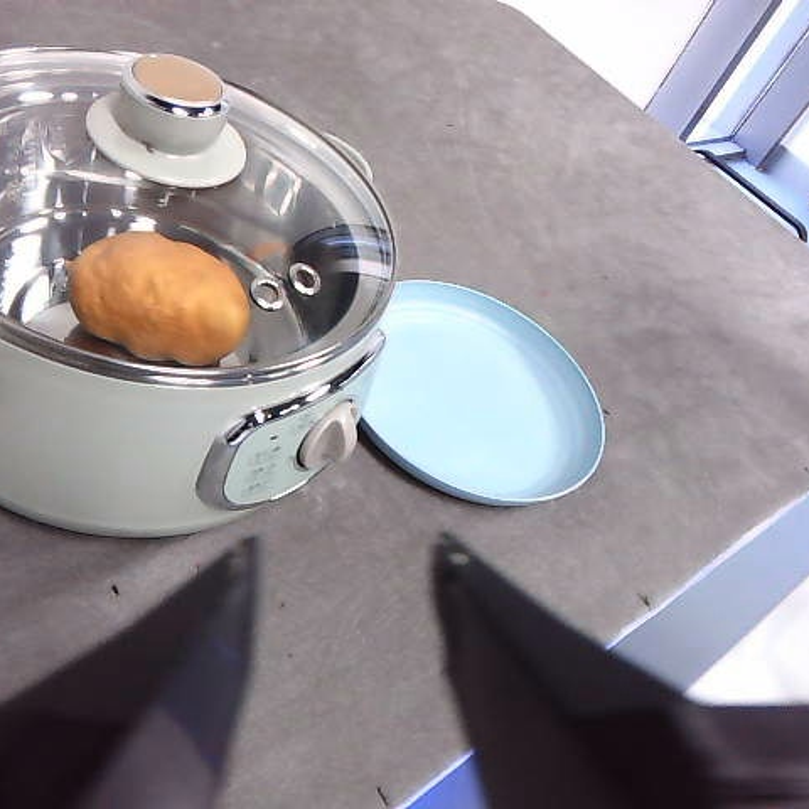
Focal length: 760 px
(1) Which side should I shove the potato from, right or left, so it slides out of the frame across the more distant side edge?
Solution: left
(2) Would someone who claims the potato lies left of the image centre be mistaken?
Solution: no
